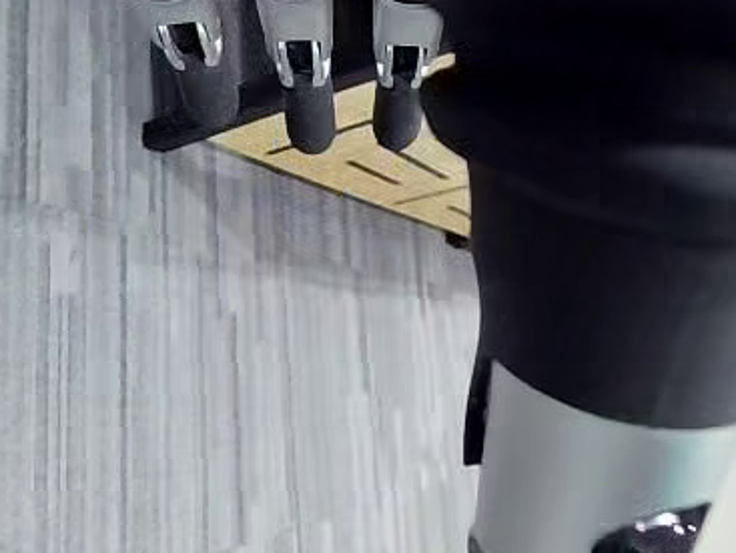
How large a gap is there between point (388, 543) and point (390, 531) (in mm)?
23

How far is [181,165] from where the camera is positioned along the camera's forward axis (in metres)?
0.969

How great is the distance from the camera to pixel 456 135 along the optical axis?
6.1cm

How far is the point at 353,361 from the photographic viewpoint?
1280 mm

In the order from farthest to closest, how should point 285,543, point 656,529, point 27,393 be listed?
point 285,543
point 27,393
point 656,529

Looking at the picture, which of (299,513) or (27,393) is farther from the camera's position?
(299,513)

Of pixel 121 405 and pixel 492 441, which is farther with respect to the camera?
pixel 121 405

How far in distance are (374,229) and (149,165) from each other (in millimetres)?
589

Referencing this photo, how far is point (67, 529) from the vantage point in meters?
0.772

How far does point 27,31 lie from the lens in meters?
0.790

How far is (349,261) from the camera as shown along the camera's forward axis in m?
1.310

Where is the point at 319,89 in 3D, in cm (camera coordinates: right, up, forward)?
(-1.4, 5.4, 17.4)

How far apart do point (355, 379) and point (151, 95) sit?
0.669 m

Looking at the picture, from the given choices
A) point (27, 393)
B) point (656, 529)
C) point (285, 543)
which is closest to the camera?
point (656, 529)

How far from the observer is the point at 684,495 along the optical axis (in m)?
0.065

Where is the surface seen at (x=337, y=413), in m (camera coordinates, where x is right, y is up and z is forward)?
(-0.056, -0.263, 1.213)

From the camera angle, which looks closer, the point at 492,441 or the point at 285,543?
the point at 492,441

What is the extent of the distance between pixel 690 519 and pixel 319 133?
15.6cm

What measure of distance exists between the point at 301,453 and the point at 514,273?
110.1cm

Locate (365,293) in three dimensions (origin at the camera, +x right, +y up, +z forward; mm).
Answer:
(-3, -36, 1346)

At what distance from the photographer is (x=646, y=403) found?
0.199 ft

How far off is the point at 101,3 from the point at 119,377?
1.737 ft

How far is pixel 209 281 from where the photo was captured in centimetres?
99.0
